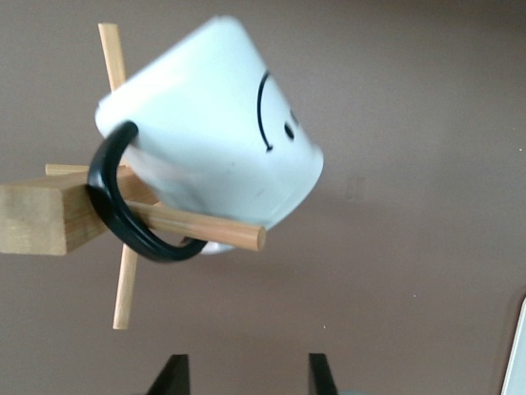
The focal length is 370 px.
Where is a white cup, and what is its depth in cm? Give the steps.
Location: (222, 148)
Endpoints: (157, 59), (276, 222)
Apparent size = sqrt((276 - 157)**2 + (222 - 59)**2) = 202 px
Actual size ~ 8.4 cm
Depth = focal length * actual size / apparent size = 370 * 8.4 / 202 = 15.4 cm
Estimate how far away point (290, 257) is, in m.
0.490
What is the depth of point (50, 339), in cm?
50.5
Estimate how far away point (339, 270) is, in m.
0.496
